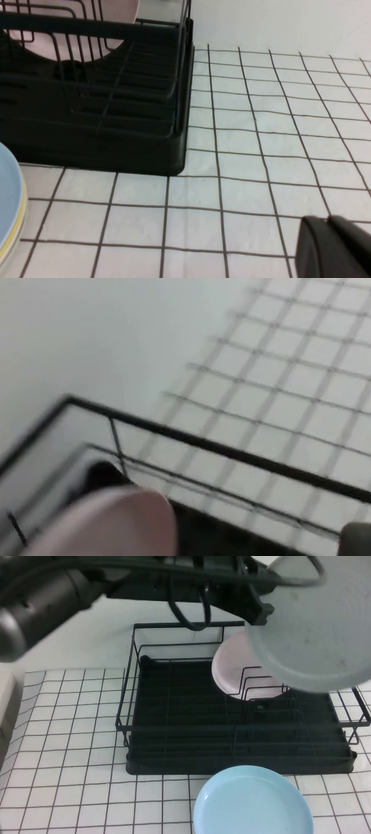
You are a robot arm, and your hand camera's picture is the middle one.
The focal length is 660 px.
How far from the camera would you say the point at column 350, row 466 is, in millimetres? Close to 644 millimetres.
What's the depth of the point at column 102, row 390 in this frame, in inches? It's about 22 inches away.
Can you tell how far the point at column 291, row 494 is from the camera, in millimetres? About 626 millimetres.
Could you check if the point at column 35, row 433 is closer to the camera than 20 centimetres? Nope
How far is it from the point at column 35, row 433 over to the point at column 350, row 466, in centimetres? 31 centimetres
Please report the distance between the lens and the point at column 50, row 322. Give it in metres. I'd say 0.48 metres.
